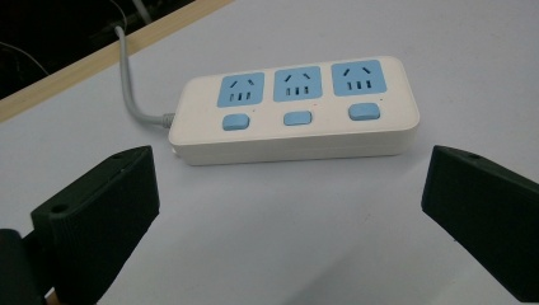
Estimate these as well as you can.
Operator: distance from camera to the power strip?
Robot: Approx. 182 mm.
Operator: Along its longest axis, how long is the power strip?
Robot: Approx. 165 mm.
